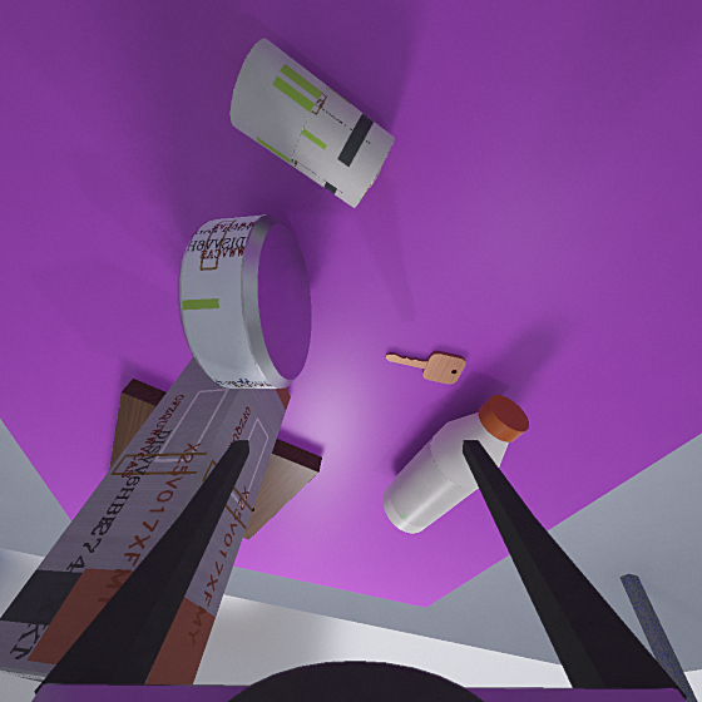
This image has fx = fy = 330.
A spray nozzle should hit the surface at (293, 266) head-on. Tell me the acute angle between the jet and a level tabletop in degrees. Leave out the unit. 0
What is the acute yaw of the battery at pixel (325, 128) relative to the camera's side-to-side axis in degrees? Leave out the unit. 31
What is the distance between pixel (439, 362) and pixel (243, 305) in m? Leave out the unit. 0.15
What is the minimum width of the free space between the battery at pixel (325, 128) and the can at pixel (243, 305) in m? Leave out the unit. 0.02
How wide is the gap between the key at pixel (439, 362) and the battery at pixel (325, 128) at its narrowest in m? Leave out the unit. 0.11
